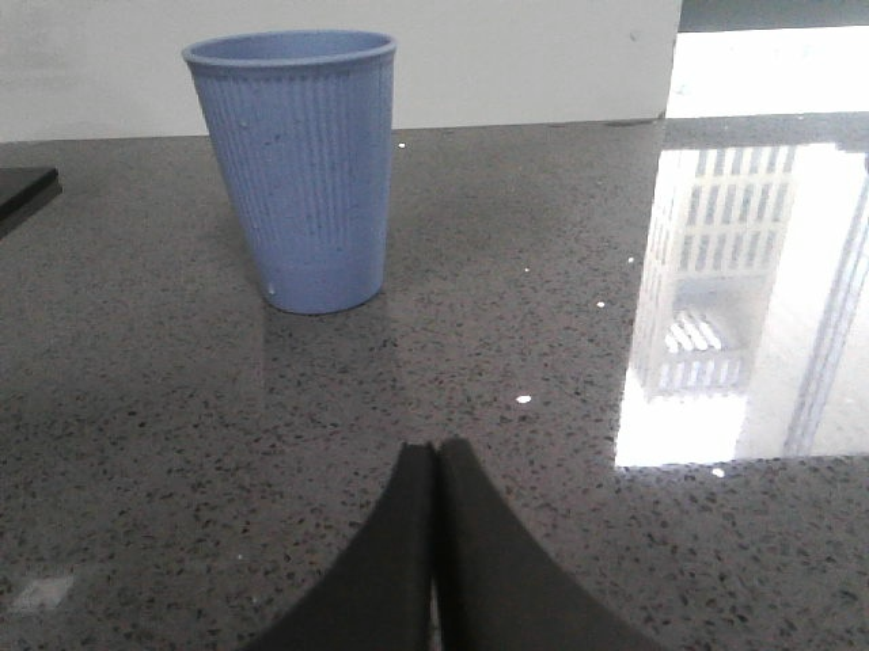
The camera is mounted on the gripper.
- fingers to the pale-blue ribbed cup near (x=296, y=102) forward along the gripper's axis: 149 millimeters
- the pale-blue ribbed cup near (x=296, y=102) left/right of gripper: left
